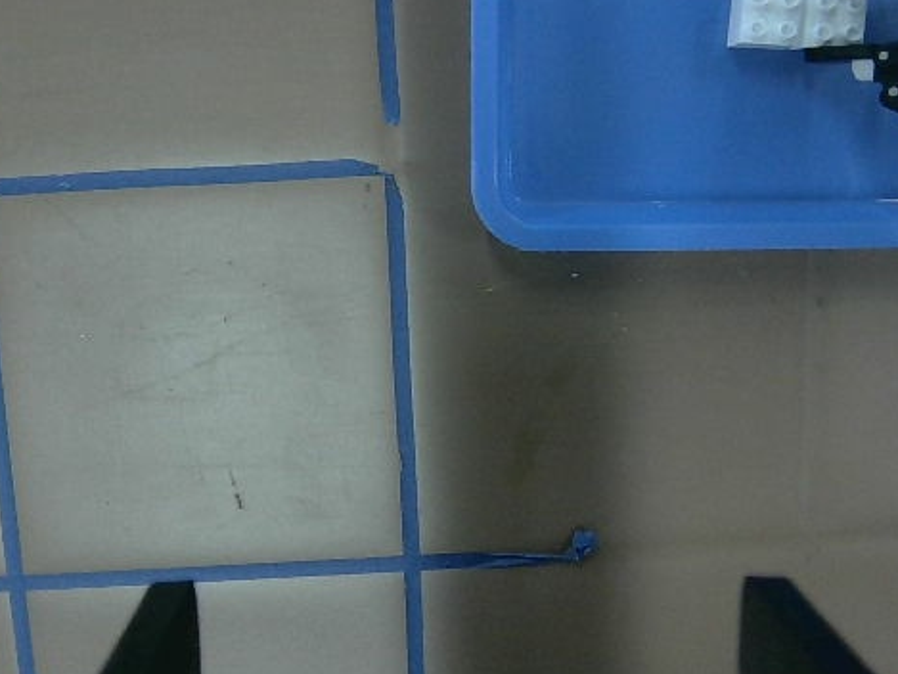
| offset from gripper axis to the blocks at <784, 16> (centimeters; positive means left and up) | [-18.8, 15.7] |
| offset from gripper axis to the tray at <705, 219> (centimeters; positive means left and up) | [-15.0, 4.8] |
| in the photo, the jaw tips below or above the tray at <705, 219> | below |
